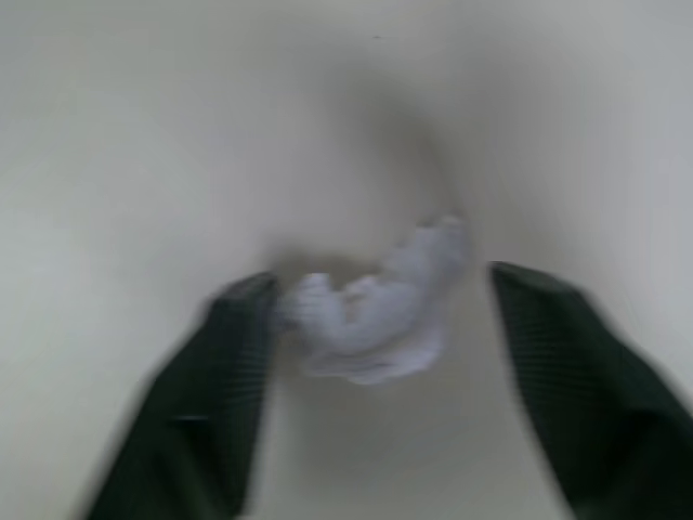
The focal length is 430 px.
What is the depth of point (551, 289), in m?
0.077
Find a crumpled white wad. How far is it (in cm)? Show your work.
Pixel: (375, 325)
Endpoints: (371, 273), (414, 371)
Size in pixels = √((414 - 371)² + (371 - 273)²) = 107 px
Actual size ≈ 2.5 cm
Depth = focal length · actual size / size in pixels = 430 · 2.5 / 107 = 10.0 cm
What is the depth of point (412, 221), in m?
0.110
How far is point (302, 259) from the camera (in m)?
0.104
